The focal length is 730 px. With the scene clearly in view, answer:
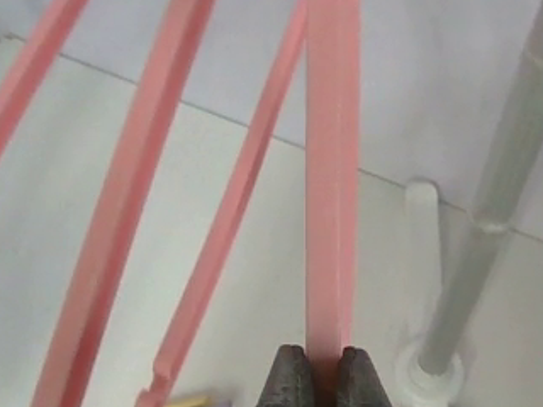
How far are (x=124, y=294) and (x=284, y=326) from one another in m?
0.14

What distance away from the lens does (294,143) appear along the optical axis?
73.2 centimetres

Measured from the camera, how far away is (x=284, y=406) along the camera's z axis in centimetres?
10.5

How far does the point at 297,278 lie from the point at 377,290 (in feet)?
0.24

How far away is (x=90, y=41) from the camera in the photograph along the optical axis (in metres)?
0.77

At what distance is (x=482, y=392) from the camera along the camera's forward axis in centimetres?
57.8

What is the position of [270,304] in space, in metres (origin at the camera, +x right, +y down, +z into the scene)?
(0.000, 0.089, 0.638)

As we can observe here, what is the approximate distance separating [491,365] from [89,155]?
431 mm

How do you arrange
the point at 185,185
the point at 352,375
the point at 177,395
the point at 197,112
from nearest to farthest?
1. the point at 352,375
2. the point at 177,395
3. the point at 185,185
4. the point at 197,112

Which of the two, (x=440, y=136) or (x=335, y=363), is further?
(x=440, y=136)

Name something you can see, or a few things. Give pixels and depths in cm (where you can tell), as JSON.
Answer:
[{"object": "upright grey rack pole", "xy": [537, 107], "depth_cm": 29.6}, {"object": "pink hanger", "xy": [331, 124]}]

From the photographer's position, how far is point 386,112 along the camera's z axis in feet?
2.08

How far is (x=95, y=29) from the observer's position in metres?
0.76

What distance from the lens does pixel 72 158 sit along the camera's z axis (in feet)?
2.43

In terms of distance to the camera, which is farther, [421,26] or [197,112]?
[197,112]

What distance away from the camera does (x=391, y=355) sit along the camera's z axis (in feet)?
1.98

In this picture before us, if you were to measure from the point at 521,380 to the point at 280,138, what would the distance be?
0.33 meters

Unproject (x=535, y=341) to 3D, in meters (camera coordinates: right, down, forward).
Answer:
(0.226, 0.118, 0.601)
